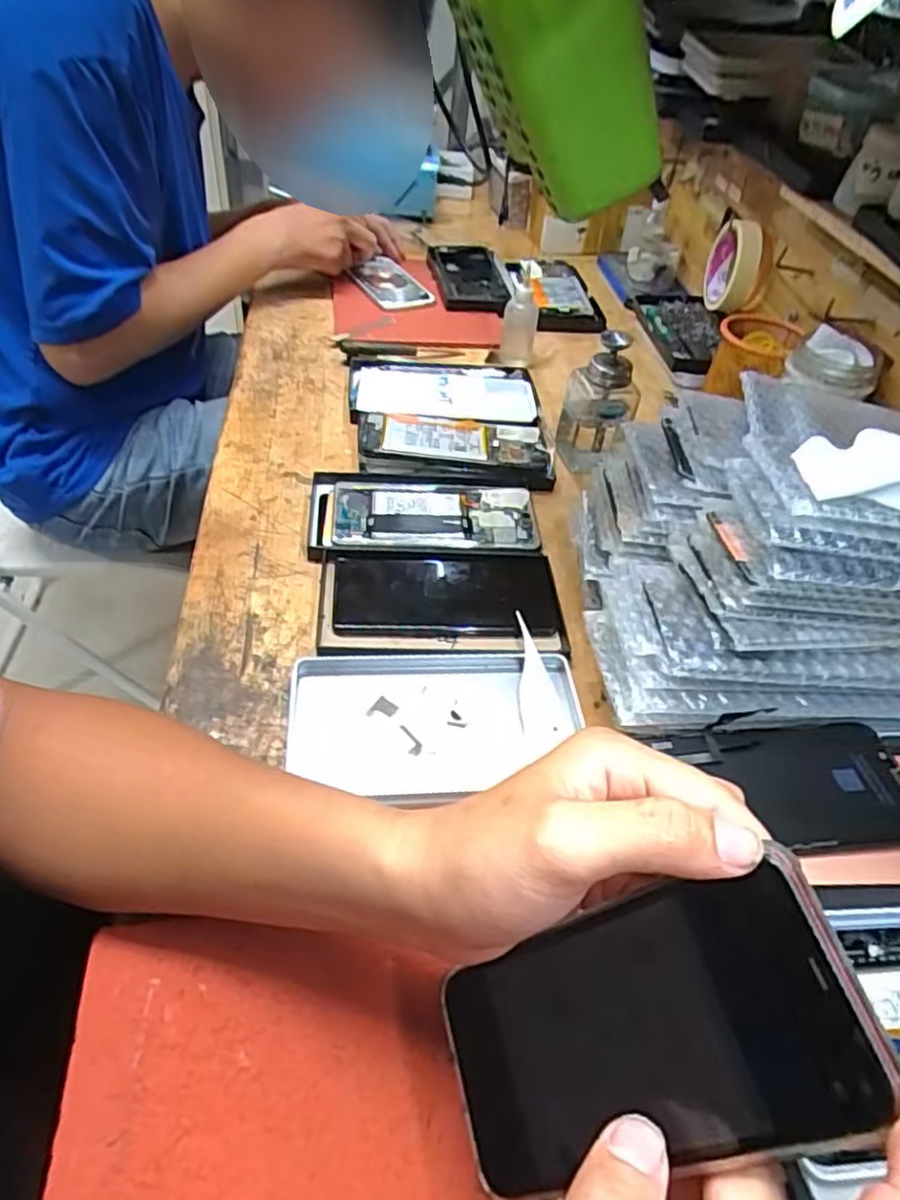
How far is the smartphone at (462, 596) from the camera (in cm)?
50.5
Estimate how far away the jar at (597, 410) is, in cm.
63.0
